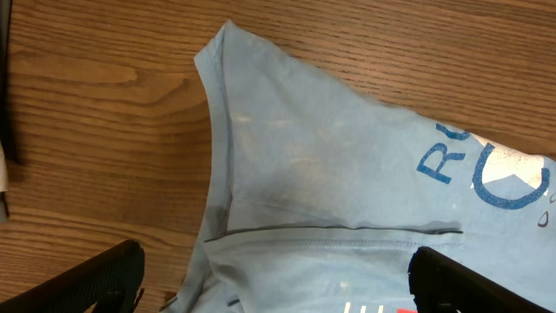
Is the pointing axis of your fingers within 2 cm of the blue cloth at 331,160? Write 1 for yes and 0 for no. 0
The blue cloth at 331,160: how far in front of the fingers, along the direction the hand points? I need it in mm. 122 mm.
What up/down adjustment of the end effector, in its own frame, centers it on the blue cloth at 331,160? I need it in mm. Down: 25 mm.
